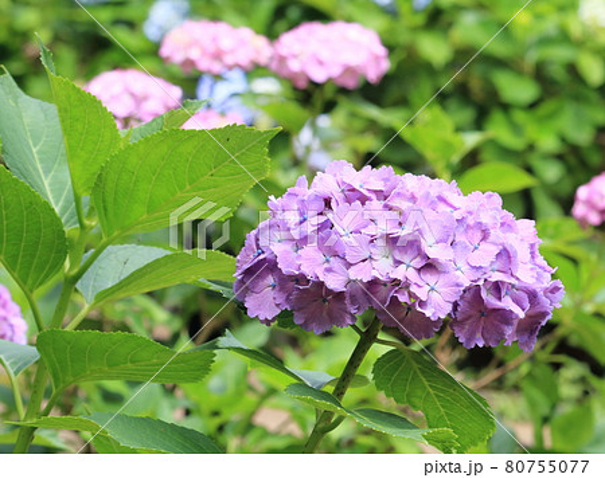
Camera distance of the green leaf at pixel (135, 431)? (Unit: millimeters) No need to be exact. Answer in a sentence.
The distance from the camera to the green leaf at pixel (135, 431) is 605 millimetres.

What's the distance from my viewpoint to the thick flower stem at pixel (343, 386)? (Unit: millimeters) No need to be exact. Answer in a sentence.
Judging by eye, the thick flower stem at pixel (343, 386) is 622 millimetres from the camera.

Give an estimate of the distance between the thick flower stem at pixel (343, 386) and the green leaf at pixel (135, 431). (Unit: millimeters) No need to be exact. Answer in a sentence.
The segment joining the thick flower stem at pixel (343, 386) and the green leaf at pixel (135, 431) has a length of 114 millimetres.

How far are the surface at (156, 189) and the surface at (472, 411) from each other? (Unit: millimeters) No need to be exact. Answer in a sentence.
Measured in 3D, the distance from the surface at (156, 189) to the surface at (472, 411) is 212 millimetres.

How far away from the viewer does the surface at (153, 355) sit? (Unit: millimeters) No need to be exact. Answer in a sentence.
The distance from the camera to the surface at (153, 355) is 613 millimetres.

